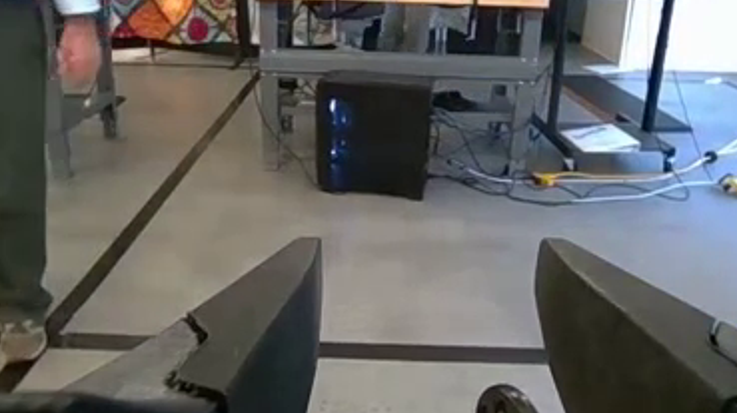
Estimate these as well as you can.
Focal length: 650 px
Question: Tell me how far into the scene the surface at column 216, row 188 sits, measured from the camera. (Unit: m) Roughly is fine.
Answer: 2.88 m

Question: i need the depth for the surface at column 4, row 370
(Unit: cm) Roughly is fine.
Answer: 171 cm

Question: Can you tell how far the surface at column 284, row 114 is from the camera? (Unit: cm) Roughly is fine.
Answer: 306 cm

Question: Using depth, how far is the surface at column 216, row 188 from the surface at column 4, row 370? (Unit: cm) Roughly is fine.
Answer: 130 cm

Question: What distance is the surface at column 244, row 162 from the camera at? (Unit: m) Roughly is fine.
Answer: 3.18 m

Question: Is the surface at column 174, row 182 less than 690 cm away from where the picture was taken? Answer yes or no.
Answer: yes

